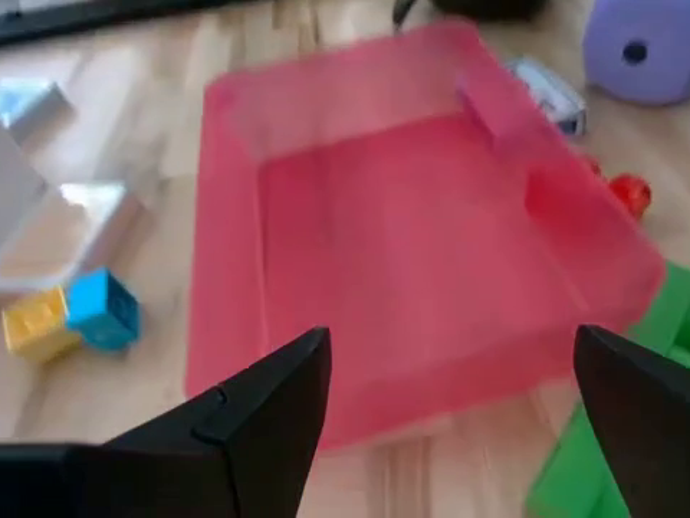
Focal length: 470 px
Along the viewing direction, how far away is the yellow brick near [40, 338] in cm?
25cm, roughly.
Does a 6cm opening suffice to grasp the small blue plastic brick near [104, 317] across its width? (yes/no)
yes
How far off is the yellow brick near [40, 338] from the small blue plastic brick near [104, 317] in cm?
Somewhere around 4cm.
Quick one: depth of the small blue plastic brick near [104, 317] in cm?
It's about 24cm away.
